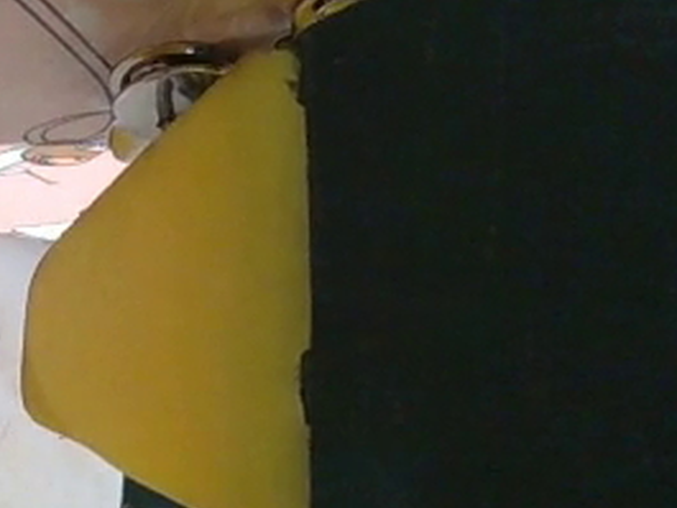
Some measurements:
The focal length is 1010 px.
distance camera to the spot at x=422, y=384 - 6.8 cm.
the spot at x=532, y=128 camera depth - 6.6 cm.
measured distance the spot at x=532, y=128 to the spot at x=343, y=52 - 1.6 cm.
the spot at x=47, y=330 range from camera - 8.4 cm.
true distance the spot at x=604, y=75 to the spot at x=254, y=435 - 3.4 cm.
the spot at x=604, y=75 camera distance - 6.4 cm.
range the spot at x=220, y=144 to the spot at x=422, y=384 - 2.4 cm.
